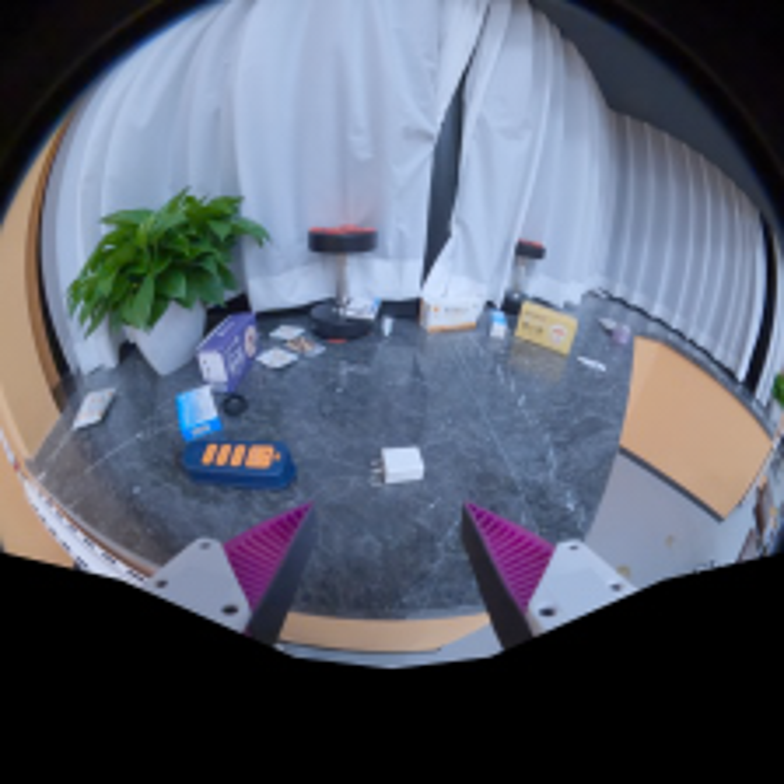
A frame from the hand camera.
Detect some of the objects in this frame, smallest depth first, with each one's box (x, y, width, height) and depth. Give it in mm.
1. dark blue power strip: [182, 441, 116, 49], 362 mm
2. white power adapter: [382, 448, 42, 35], 406 mm
3. blue box: [175, 385, 49, 56], 443 mm
4. black ring: [224, 392, 24, 24], 502 mm
5. purple box: [196, 312, 63, 80], 508 mm
6. white packet: [256, 350, 42, 18], 645 mm
7. black bar stool: [308, 224, 70, 116], 720 mm
8. yellow box: [514, 301, 64, 53], 788 mm
9. white orange box: [420, 298, 63, 34], 832 mm
10. black bar stool: [504, 238, 42, 77], 891 mm

